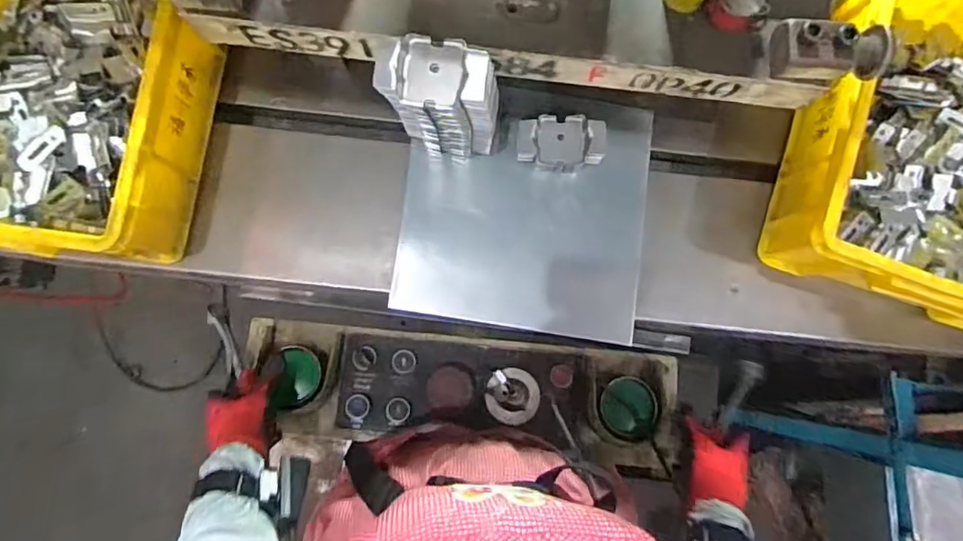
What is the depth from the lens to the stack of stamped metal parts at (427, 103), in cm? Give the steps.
Edges: (372, 86), (498, 86)
True size across the view ≈ 11.7 cm
Apparent size = 498 - 372 = 126 px
Focal length ≈ 570 px
Depth = focal length × true size / apparent size = 570 × 11.7 / 126 = 52.9 cm
